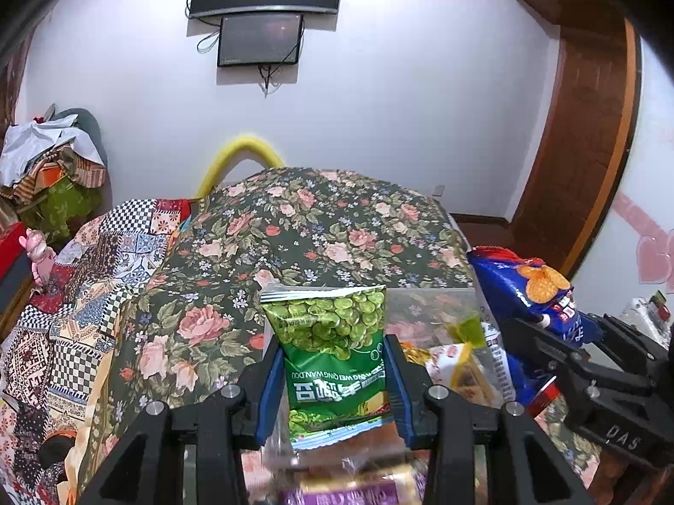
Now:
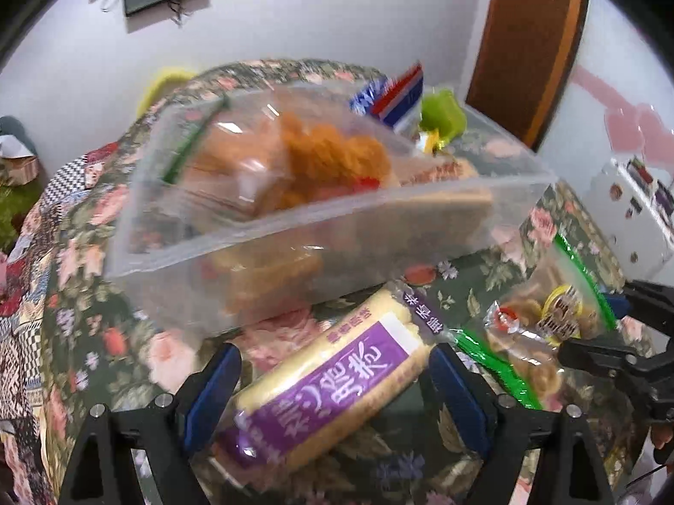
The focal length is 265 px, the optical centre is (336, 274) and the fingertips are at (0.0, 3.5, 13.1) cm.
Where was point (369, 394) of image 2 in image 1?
out of view
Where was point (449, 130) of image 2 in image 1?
[477, 342]
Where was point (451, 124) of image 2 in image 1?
[478, 339]
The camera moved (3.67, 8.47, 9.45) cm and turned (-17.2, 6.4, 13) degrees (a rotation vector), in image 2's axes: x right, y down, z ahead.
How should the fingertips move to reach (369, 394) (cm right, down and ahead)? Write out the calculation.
Same point in image 1: out of view, so can't triangulate
Depth by eye ≈ 10.5 cm
Right of the camera ≈ 1.4 cm
Down from the camera ≈ 5.1 cm
Offset = (right, down, depth) − fingertips = (1.4, 5.1, 10.5) − (0.0, 3.5, 13.1) = (1.4, 1.6, -2.6) cm
Would closing now pinch that exact spot? maybe
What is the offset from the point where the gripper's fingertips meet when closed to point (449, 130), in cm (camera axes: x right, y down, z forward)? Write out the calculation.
Same point in image 1: (477, 342)
Lens distortion: too large to triangulate
Depth by eye ≈ 18.9 cm
Right of the camera ≈ 9.8 cm
Down from the camera ≈ -12.5 cm
Offset = (right, down, depth) − fingertips = (9.8, -12.5, 18.9) − (0.0, 3.5, 13.1) = (9.8, -16.0, 5.8) cm
Would closing now pinch that exact spot? no
